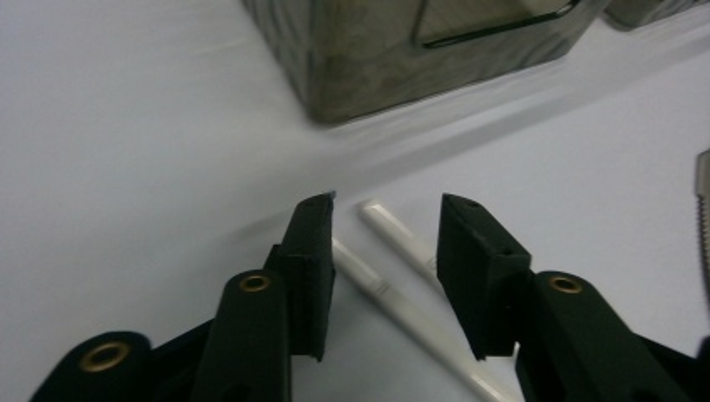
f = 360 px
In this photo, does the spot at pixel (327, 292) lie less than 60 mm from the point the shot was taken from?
No.
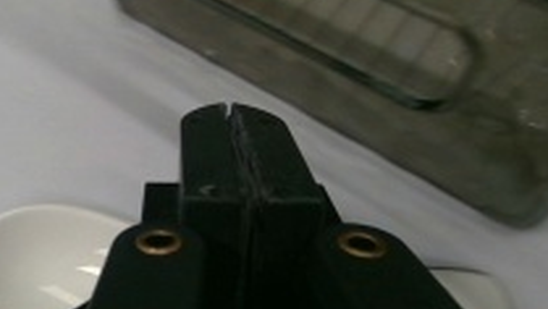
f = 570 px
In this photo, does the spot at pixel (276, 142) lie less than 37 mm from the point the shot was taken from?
No.
